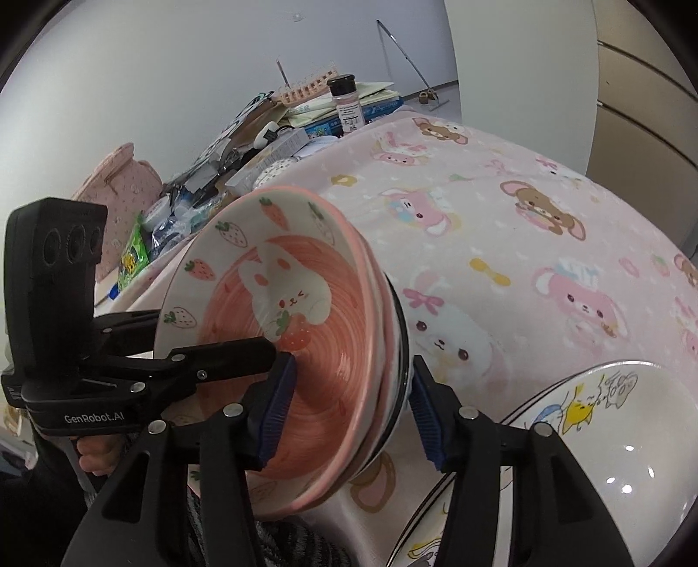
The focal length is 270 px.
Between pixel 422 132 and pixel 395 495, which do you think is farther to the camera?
pixel 422 132

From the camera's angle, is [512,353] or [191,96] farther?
[191,96]

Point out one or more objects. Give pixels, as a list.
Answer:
- pink bag (127, 188)

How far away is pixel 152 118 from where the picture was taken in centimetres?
123.9

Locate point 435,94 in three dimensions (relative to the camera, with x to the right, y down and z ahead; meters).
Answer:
(1.011, -2.269, 2.362)

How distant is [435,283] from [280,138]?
0.309m

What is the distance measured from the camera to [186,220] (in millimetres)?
304

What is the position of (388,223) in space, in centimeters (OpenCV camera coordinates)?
(3.6, -6.1, 23.3)

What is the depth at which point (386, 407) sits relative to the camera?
0.065 metres

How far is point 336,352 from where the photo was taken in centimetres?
12.0

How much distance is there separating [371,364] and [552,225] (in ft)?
0.763

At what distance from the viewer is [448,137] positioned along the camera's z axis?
1.035 ft

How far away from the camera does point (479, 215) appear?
0.214 m

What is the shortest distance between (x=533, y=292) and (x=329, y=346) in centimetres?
14.9

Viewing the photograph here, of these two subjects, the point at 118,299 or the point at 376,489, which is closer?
the point at 376,489

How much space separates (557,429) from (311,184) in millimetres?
313

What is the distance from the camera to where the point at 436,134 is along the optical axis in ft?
1.067

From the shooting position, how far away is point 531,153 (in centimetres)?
25.7
